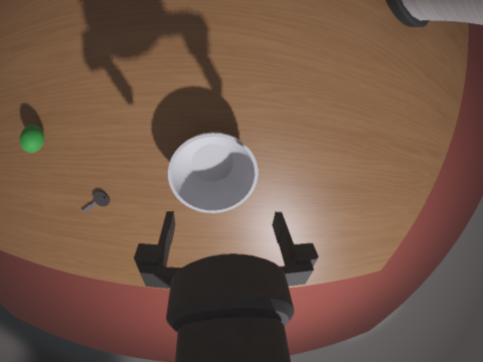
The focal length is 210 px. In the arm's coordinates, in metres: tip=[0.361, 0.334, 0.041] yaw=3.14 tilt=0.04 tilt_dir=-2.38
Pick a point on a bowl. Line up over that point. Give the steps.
Bowl: pixel (212, 172)
Where the gripper would land: (219, 174)
Offset right in the picture ≈ -0.008 m
Offset up in the picture ≈ 0.002 m
Picture right, in the arm's axes = (cos(yaw), sin(yaw)) = (cos(3.14), sin(3.14)) = (-1.000, 0.002)
Picture up, in the arm's axes = (-sin(yaw), cos(yaw)) = (-0.002, -1.000)
Move = offset right · picture right + offset up · picture up = -0.008 · (-1.000, 0.002) + 0.002 · (-0.002, -1.000) = (0.008, -0.002) m
New position = tip + move = (0.361, 0.334) + (0.008, -0.002) = (0.369, 0.332) m
Distance to move = √(0.008² + (-0.002)²) = 0.008 m
Lined up before the move (within 0.02 m)? 0.008 < 0.02, so yes
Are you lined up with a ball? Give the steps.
Ball: pixel (31, 138)
Where the gripper would land: (219, 174)
Offset right in the picture ≈ -0.212 m
Offset up in the picture ≈ 0.062 m
Picture right, in the arm's axes = (cos(yaw), sin(yaw)) = (cos(3.14), sin(3.14)) = (-1.000, 0.002)
Picture up, in the arm's axes = (-sin(yaw), cos(yaw)) = (-0.002, -1.000)
Move = offset right · picture right + offset up · picture up = -0.212 · (-1.000, 0.002) + 0.062 · (-0.002, -1.000) = (0.212, -0.062) m
New position = tip + move = (0.361, 0.334) + (0.212, -0.062) = (0.573, 0.272) m
Distance to move = √(0.212² + (-0.062)²) = 0.221 m
Lined up (within 0.02 m)? 0.221 ≥ 0.02, so no
